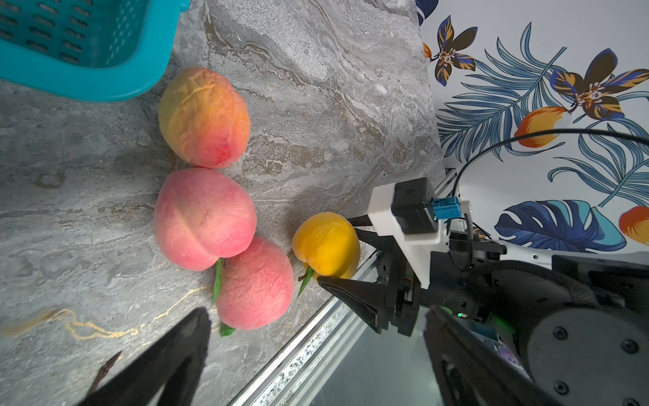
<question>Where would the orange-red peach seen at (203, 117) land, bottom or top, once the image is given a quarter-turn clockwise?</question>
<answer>Top</answer>
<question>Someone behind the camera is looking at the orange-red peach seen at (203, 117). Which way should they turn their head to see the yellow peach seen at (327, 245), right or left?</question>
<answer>Right</answer>
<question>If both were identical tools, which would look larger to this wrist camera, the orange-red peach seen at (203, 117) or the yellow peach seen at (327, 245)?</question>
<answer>The orange-red peach</answer>
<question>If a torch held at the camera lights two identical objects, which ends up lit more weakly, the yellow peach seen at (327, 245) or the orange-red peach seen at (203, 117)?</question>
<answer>The yellow peach</answer>
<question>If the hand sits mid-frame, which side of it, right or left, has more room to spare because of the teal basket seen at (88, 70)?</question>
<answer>Right</answer>
